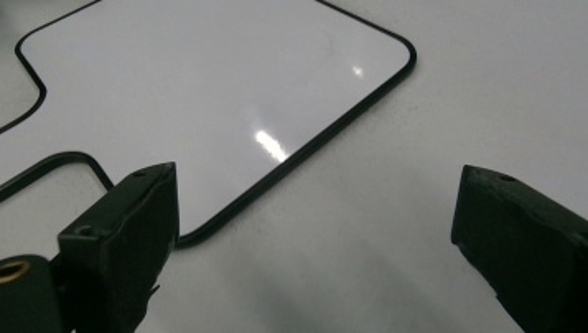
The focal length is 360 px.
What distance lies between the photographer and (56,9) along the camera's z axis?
9.93 inches

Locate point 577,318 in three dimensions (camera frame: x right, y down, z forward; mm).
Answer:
(50, 27, 67)

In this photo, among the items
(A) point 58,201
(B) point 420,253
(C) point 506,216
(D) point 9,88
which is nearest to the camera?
(C) point 506,216

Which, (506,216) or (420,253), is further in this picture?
(420,253)

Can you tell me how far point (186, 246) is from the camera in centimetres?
13.6

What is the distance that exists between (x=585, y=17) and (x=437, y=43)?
3.26 inches

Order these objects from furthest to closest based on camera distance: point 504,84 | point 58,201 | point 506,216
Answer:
point 504,84
point 58,201
point 506,216

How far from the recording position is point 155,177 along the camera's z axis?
83 millimetres

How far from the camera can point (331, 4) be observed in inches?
8.55

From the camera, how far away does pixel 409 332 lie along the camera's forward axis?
115mm

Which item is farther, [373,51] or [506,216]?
[373,51]

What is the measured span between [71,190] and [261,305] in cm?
10.2

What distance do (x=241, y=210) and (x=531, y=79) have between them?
15.1 cm

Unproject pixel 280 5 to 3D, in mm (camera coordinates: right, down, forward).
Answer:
(-8, -100, 220)

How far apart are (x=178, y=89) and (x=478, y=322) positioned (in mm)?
162

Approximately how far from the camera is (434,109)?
167 millimetres

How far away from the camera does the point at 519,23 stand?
19.9cm

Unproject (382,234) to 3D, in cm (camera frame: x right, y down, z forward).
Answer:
(3.2, 2.5, 13.4)

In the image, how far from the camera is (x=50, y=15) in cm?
24.7

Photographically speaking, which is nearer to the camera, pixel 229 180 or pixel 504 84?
pixel 229 180

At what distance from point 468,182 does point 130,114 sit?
0.155 m

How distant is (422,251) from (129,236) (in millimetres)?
100

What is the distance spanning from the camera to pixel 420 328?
0.115 meters
